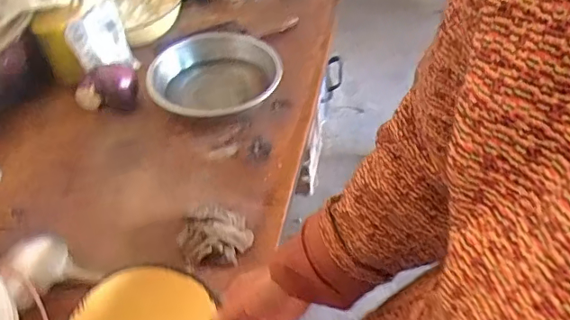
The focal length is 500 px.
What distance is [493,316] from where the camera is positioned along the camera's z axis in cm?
23.4

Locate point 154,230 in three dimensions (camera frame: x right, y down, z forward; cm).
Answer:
(-19.3, 10.4, 73.3)

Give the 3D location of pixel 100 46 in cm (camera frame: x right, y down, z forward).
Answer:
(-34.8, -21.3, 90.9)

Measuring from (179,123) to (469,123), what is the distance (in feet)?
2.176

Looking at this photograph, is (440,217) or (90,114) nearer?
(440,217)

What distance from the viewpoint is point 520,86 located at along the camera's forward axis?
9.03 inches

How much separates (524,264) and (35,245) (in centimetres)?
60.9

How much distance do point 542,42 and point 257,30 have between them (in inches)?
35.43

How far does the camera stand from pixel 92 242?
2.383 feet

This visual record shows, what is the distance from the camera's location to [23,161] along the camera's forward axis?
2.682 ft

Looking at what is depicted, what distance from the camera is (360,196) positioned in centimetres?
46.4

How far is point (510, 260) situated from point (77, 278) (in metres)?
0.552

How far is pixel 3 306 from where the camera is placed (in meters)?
0.384

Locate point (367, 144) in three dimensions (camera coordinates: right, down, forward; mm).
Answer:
(277, -53, 1730)

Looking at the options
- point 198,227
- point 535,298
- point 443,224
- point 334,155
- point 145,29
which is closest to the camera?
point 535,298

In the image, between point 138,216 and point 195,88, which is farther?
point 195,88

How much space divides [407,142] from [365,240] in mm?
101

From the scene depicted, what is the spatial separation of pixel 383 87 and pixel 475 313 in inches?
66.83

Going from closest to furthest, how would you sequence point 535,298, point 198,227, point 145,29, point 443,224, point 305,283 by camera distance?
point 535,298 < point 443,224 < point 305,283 < point 198,227 < point 145,29

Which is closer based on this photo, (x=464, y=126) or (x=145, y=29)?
(x=464, y=126)

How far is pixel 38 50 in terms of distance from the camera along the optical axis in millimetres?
865

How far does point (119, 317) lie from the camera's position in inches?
21.94

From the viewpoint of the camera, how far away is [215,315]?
1.840 feet
